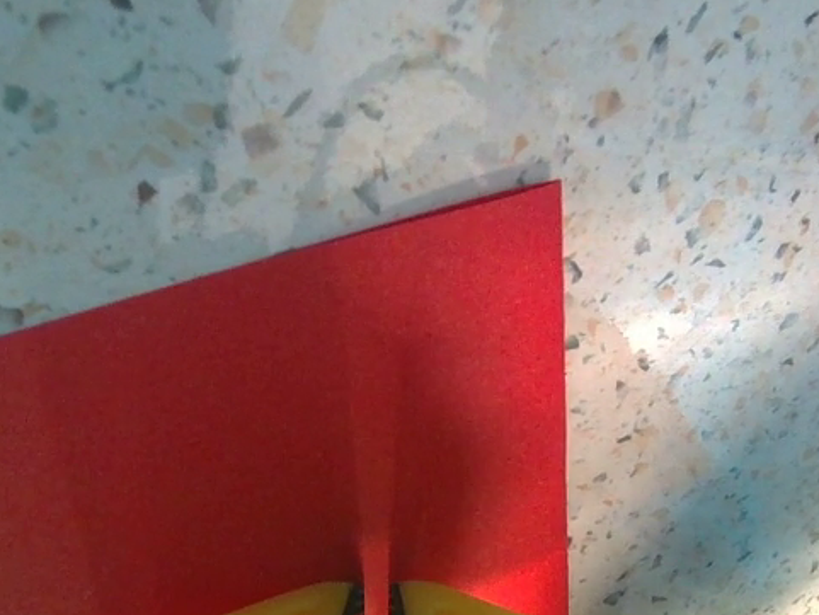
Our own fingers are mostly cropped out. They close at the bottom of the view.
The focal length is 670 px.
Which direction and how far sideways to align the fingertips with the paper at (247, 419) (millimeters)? 14 millimeters to the left
